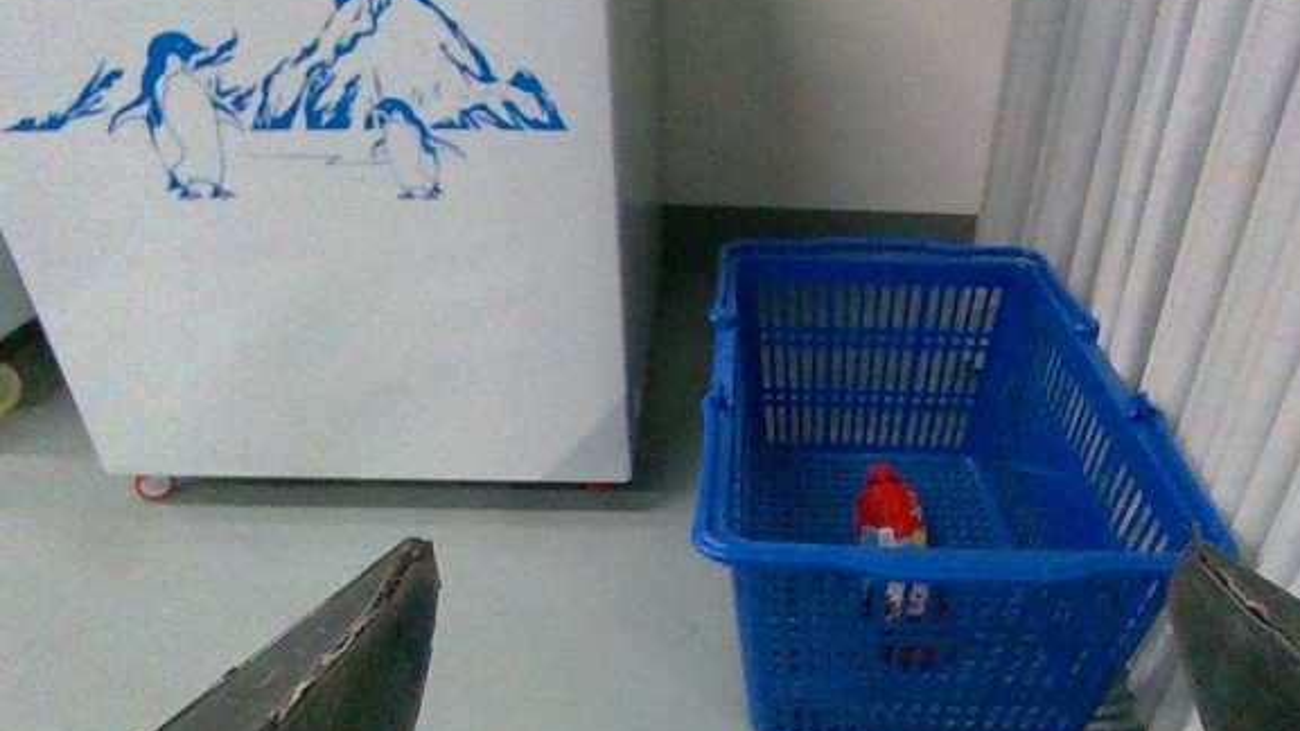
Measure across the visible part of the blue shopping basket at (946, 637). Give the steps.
Physical span ≈ 33.8 cm
Opposite edges: (700, 486), (1216, 511)
Span in the image = √((1216 − 700)² + (511 − 486)²) = 517 px
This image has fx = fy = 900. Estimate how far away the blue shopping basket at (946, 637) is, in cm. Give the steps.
Distance from the camera = focal length × physical span / span in the image = 900 × 33.8 / 517 = 58.8 cm
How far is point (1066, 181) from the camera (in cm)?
86.3
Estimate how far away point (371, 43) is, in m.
0.67
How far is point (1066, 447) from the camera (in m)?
0.78
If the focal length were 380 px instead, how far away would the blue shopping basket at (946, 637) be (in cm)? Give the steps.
Distance from the camera = focal length × physical span / span in the image = 380 × 33.8 / 517 = 24.8 cm
